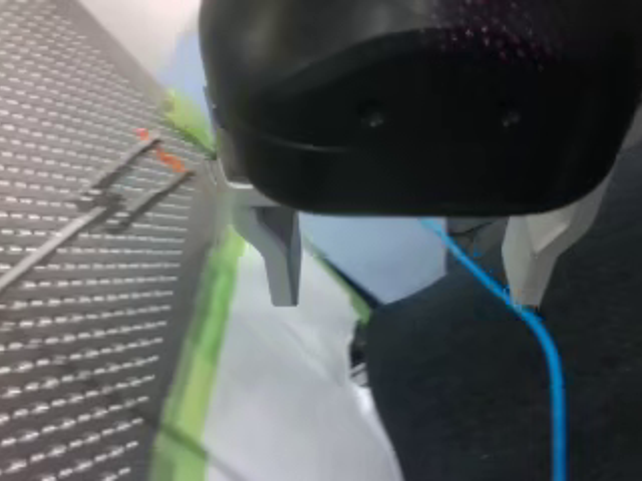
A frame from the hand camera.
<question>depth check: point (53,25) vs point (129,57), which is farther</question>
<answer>point (129,57)</answer>
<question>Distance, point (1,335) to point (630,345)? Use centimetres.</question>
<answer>65.1</answer>
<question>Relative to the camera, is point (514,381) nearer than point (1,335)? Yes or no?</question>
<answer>no</answer>
